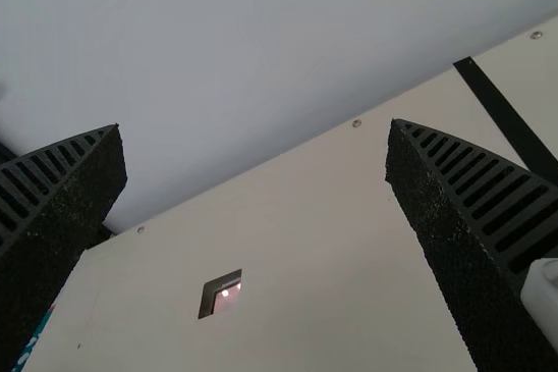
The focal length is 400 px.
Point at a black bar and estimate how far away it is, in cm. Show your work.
Position in the image: (527, 145)
Endpoints: (514, 149), (534, 132)
Apparent span = √((534 − 514)² + (149 − 132)²) = 26 px
Real span ≈ 2.7 cm
Distance from the camera = focal length × real span ÷ apparent span = 400 × 2.7 ÷ 26 = 41.5 cm
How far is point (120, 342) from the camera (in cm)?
54.3
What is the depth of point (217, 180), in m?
0.761
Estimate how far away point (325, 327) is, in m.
0.388
